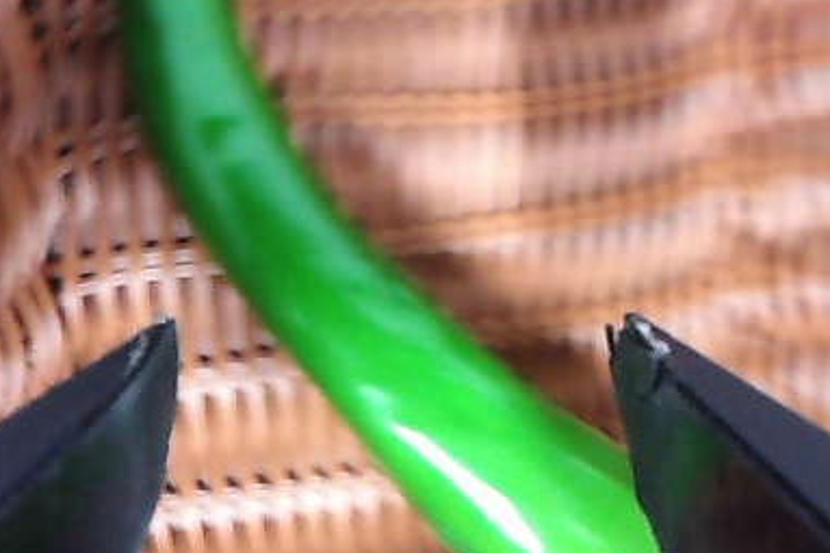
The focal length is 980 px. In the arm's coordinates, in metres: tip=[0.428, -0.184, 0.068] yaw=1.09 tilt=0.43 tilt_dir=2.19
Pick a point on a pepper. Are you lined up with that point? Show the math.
Pepper: pixel (317, 283)
Spot straight below the gripper: (375, 328)
Gap right in the image: about -0.009 m
Gap up in the image: about 0.007 m
Image right, in the arm's axes = (cos(yaw), sin(yaw)) = (cos(1.09), sin(1.09)) = (0.462, 0.887)
Image up, in the arm's axes = (-sin(yaw), cos(yaw)) = (-0.887, 0.462)
Move = gap right * image right + gap up * image up = -0.009 * (0.462, 0.887) + 0.007 * (-0.887, 0.462) = (-0.010, -0.005) m
Target = tip + move = (0.428, -0.184) + (-0.010, -0.005) = (0.418, -0.189) m
Length of the move = sqrt((-0.010)^2 + (-0.005)^2) = 0.011 m
Lined up (within 0.02 m)? 0.011 < 0.02, so yes
